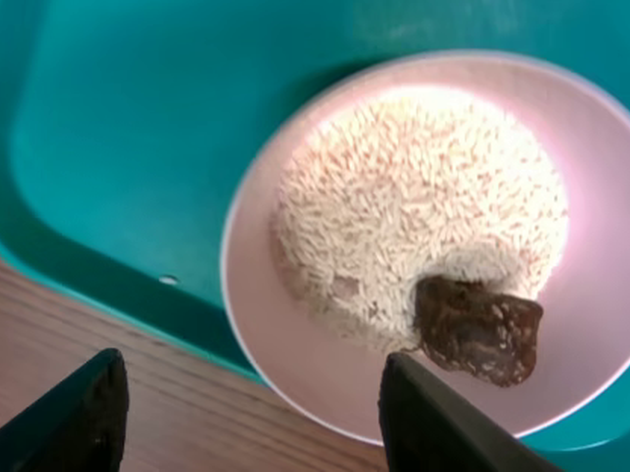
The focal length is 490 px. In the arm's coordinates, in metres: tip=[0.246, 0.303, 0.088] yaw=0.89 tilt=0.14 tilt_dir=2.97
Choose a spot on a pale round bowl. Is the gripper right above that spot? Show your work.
Pale round bowl: pixel (605, 298)
Going straight down, the gripper lands at: (267, 232)
Gap right in the image: about 0.111 m
Gap up in the image: about -0.017 m
Image right, in the arm's axes = (cos(yaw), sin(yaw)) = (cos(0.89), sin(0.89)) = (0.629, 0.777)
Image up, in the arm's axes = (-sin(yaw), cos(yaw)) = (-0.777, 0.629)
Move = gap right * image right + gap up * image up = 0.111 * (0.629, 0.777) + (-0.017) * (-0.777, 0.629) = (0.083, 0.076) m
Goal = tip + move = (0.246, 0.303) + (0.083, 0.076) = (0.329, 0.379) m
Distance to move = sqrt(0.083^2 + 0.076^2) = 0.113 m
Lined up (within 0.02 m)? 0.113 >= 0.02, so no
